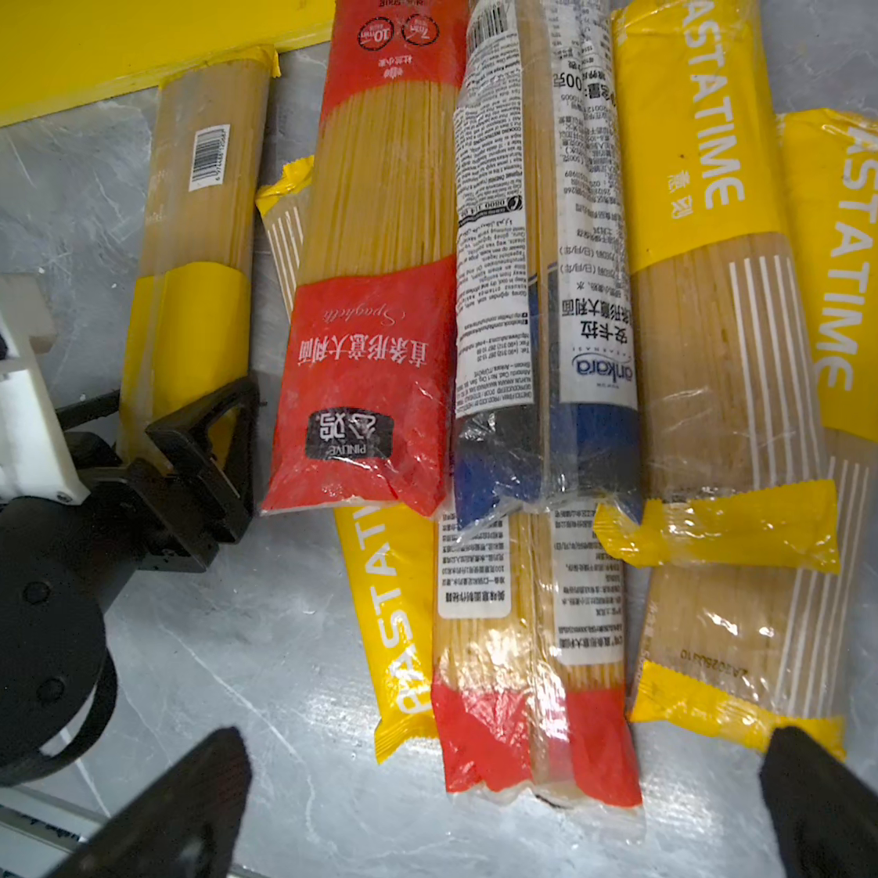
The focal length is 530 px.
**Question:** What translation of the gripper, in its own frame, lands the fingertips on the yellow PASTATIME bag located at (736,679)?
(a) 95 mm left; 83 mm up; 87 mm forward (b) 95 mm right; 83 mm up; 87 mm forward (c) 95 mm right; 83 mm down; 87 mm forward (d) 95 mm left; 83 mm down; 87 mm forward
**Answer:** c

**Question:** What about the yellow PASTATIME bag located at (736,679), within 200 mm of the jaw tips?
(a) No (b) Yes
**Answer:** b

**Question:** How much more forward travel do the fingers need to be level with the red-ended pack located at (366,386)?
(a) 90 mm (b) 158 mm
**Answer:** b

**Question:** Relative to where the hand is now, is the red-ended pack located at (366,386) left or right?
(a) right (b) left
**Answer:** b

